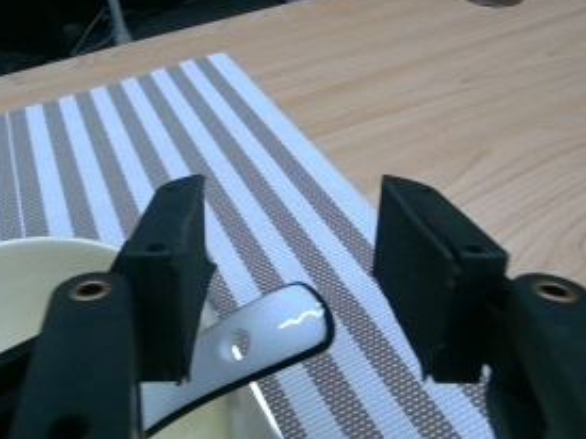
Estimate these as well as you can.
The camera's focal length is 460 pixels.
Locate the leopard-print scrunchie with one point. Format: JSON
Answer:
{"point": null}
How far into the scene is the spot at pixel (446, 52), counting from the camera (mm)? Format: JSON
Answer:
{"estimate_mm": 352}
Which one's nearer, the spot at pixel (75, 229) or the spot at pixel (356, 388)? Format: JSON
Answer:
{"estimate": "spot at pixel (356, 388)"}
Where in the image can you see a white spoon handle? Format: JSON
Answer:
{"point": [273, 329]}
